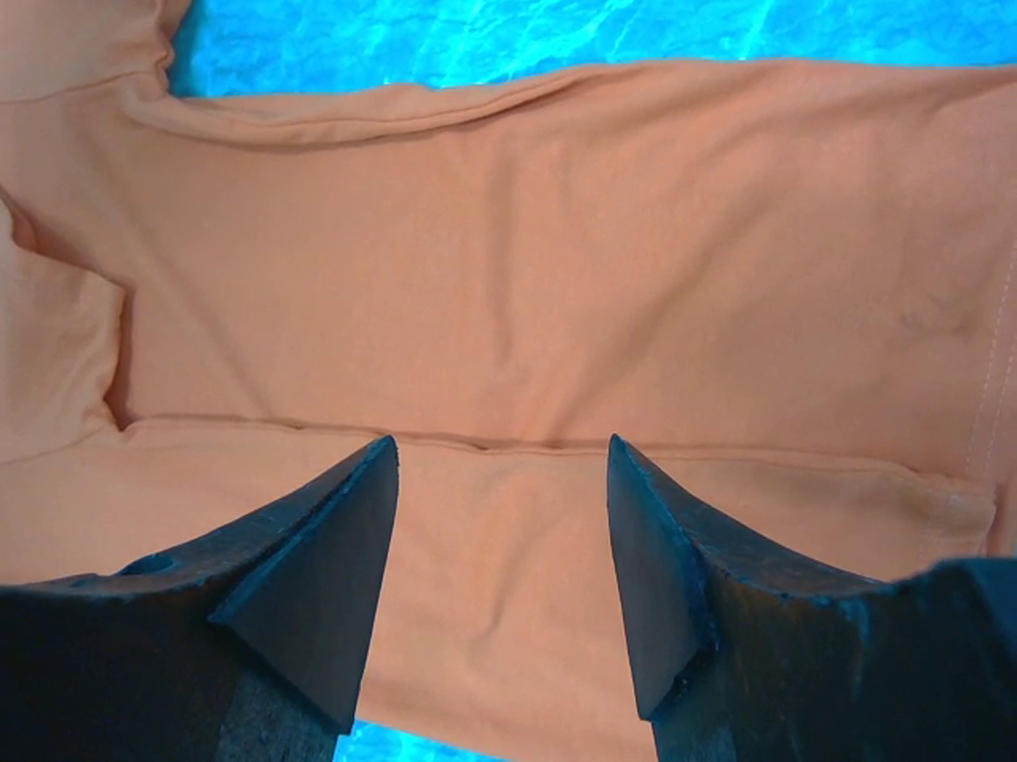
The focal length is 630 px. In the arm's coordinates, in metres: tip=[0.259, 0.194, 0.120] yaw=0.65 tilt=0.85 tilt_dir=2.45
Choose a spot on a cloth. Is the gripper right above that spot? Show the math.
Cloth: at (556, 256)
Where the gripper would land: (579, 408)
Offset right in the picture ≈ -0.009 m
Offset up in the picture ≈ 0.062 m
Picture right, in the arm's axes = (cos(yaw), sin(yaw)) = (cos(0.65), sin(0.65)) = (0.796, 0.605)
Picture up, in the arm's axes = (-sin(yaw), cos(yaw)) = (-0.605, 0.796)
Move = offset right × picture right + offset up × picture up = -0.009 × (0.796, 0.605) + 0.062 × (-0.605, 0.796) = (-0.045, 0.044) m
New position = tip + move = (0.259, 0.194) + (-0.045, 0.044) = (0.214, 0.238) m
Length of the move = √((-0.045)² + 0.044²) = 0.063 m
Lined up (within 0.02 m)? 0.063 ≥ 0.02, so no
